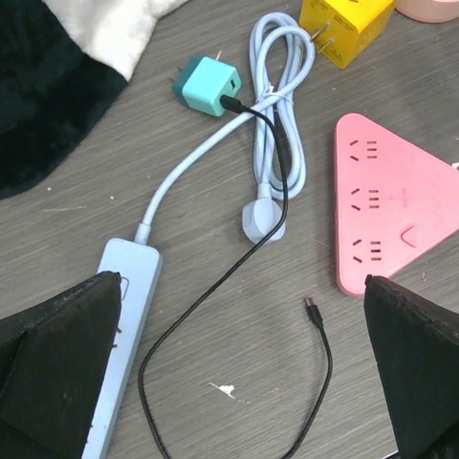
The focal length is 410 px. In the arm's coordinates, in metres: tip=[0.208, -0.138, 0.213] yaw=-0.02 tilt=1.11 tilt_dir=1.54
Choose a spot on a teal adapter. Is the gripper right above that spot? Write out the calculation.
Teal adapter: at (207, 80)
Going straight down, the gripper lands at: (237, 309)
Error right in the image ≈ -0.026 m
Error up in the image ≈ 0.187 m
Image right, in the arm's axes = (cos(yaw), sin(yaw)) = (cos(-0.02), sin(-0.02)) = (1.000, -0.020)
Image up, in the arm's axes = (-sin(yaw), cos(yaw)) = (0.020, 1.000)
Move = error right × image right + error up × image up = -0.026 × (1.000, -0.020) + 0.187 × (0.020, 1.000) = (-0.022, 0.188) m
Goal = tip + move = (0.208, -0.138) + (-0.022, 0.188) = (0.186, 0.050) m
Distance to move = √((-0.022)² + 0.188²) = 0.189 m
Lined up (within 0.02 m)? 0.189 ≥ 0.02, so no
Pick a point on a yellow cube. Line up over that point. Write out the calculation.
Yellow cube: at (345, 23)
Going straight down, the gripper lands at: (237, 309)
Error right in the image ≈ 0.086 m
Error up in the image ≈ 0.227 m
Image right, in the arm's axes = (cos(yaw), sin(yaw)) = (cos(-0.02), sin(-0.02)) = (1.000, -0.020)
Image up, in the arm's axes = (-sin(yaw), cos(yaw)) = (0.020, 1.000)
Move = error right × image right + error up × image up = 0.086 × (1.000, -0.020) + 0.227 × (0.020, 1.000) = (0.091, 0.225) m
Goal = tip + move = (0.208, -0.138) + (0.091, 0.225) = (0.299, 0.087) m
Distance to move = √(0.091² + 0.225²) = 0.243 m
Already lined up (within 0.02 m)? 0.243 ≥ 0.02, so no
